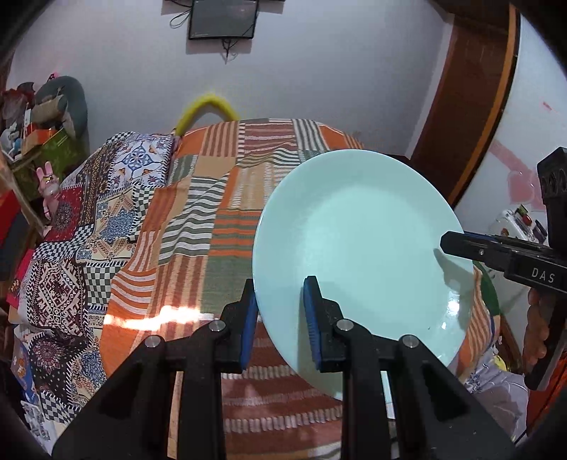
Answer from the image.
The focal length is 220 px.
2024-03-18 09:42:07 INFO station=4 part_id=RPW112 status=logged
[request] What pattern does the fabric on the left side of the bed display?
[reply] It displays a patchwork of black-and-white checks and ornate floral or paisley-like motifs.
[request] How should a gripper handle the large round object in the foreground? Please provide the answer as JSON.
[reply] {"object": "plate", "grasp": "pinch the rim between the jaws", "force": "gentle but firm", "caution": "keep it steady and avoid knocking it against hard surfaces"}
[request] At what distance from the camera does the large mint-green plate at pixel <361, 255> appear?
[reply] Roughly 0.144 meters.
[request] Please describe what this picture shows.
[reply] The picture shows a pale mint-green plate held up by black gripper parts in front of a bed with a patterned patchwork cover in a room with light walls.
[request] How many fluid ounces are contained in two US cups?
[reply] 16 US fluid ounces
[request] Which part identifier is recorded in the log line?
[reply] RPW112
